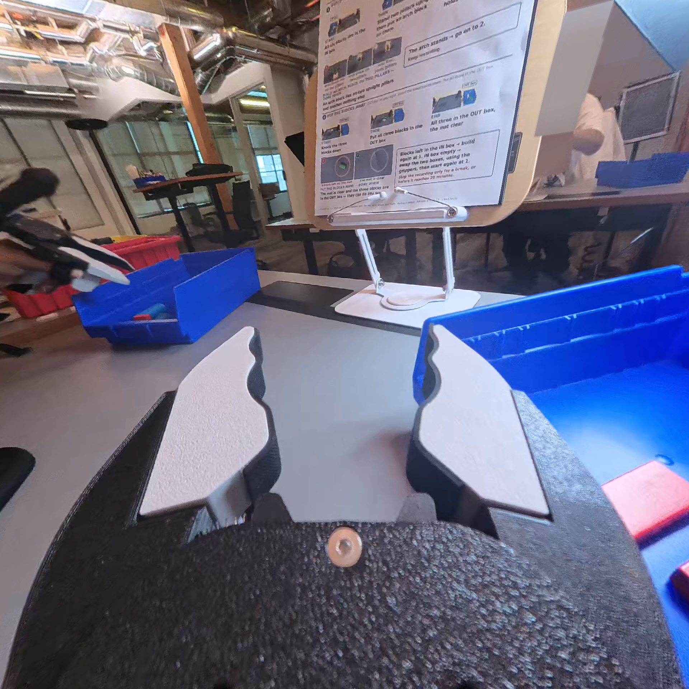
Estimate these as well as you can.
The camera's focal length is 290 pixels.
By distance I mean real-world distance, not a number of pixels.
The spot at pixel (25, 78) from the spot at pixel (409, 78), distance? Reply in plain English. Somewhere around 6.95 m.
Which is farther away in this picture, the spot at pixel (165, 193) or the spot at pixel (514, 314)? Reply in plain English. Farther: the spot at pixel (165, 193)
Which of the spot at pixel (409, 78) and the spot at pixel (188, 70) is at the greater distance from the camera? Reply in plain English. The spot at pixel (188, 70), by depth.
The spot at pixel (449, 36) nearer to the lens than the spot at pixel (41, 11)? yep
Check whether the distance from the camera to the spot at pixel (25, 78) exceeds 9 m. nope
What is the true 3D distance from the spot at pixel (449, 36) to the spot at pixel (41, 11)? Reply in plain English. About 5.41 m, straight-line.
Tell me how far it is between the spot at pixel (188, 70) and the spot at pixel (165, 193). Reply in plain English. Somewhere around 1.79 m.
